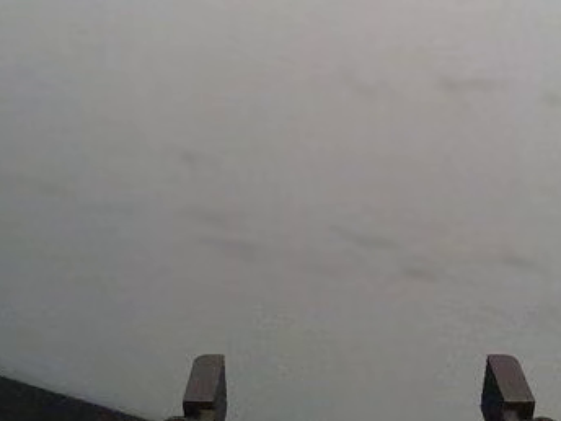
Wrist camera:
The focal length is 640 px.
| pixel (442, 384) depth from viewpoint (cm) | 41.8 |
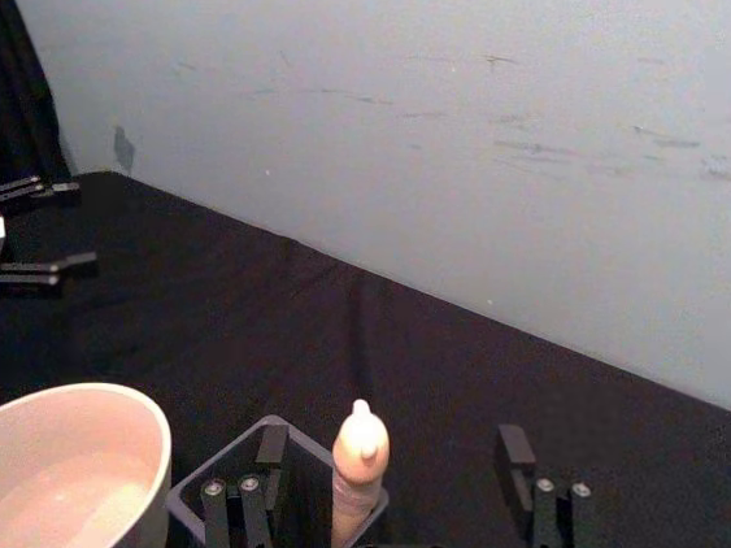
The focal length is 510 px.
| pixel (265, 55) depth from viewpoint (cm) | 51.3 |
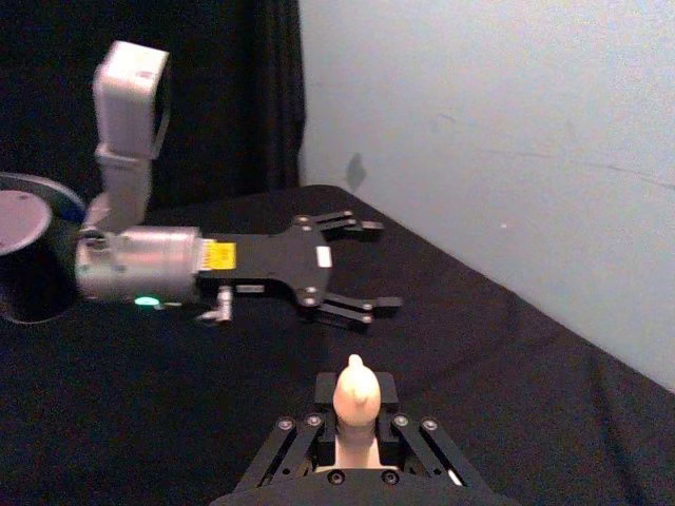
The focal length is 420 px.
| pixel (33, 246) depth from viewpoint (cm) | 25.3 |
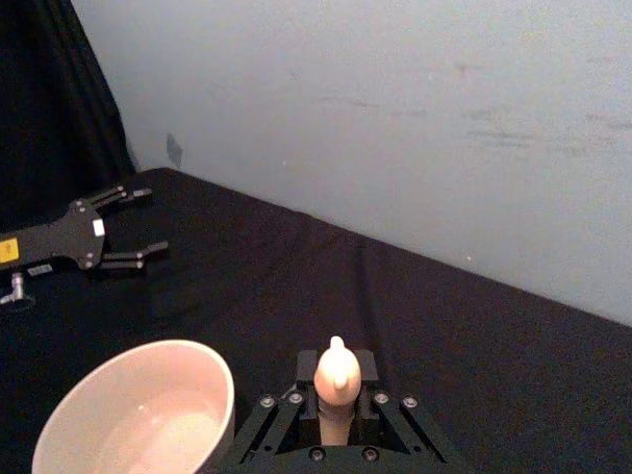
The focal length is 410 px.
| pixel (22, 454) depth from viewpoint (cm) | 33.5 |
